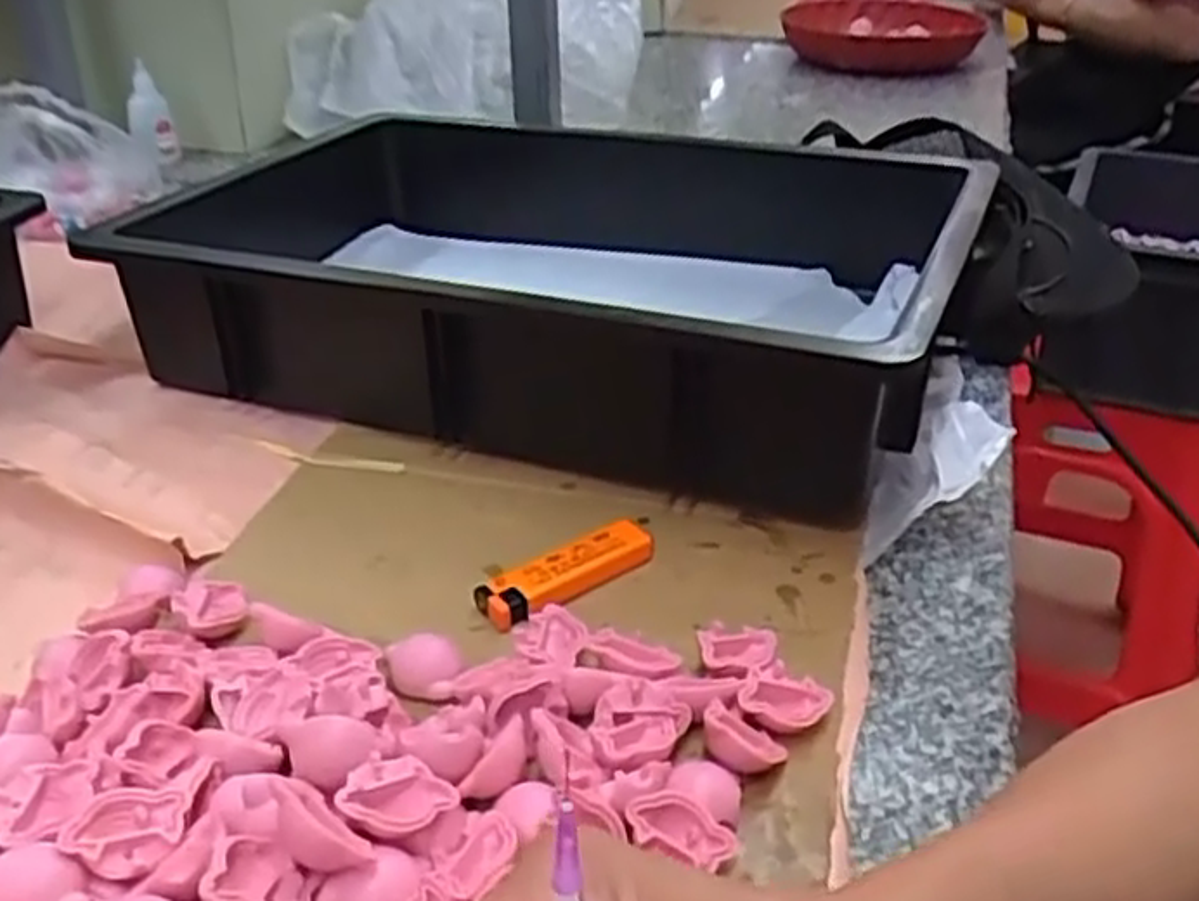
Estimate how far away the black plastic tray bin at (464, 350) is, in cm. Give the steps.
Endpoints: (69, 246), (940, 322)
True size: about 49.9 cm
Apparent size = sqrt((940 - 69)^2 + (322 - 246)^2) = 874 px
Focal length: about 1140 px
Depth = focal length * true size / apparent size = 1140 * 49.9 / 874 = 65.1 cm
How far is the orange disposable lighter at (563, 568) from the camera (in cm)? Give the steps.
Endpoints: (479, 612), (651, 534)
True size: about 7.9 cm
Apparent size = sqrt((651 - 479)^2 + (612 - 534)^2) = 189 px
Depth = focal length * true size / apparent size = 1140 * 7.9 / 189 = 47.7 cm
